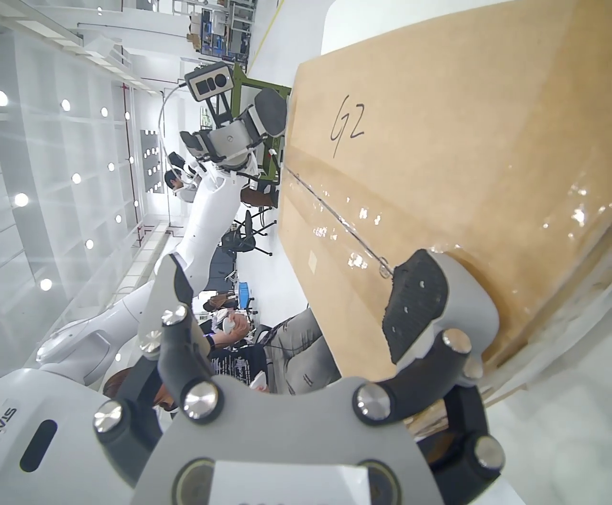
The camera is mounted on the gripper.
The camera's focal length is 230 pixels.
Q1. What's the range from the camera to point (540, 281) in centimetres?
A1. 6.5 centimeters.

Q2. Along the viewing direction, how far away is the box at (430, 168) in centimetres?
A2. 10.0 centimeters.

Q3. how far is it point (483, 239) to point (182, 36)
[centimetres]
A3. 749.4 centimeters.

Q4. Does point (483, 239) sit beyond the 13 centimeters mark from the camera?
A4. No.

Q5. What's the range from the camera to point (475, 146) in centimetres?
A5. 8.2 centimeters.

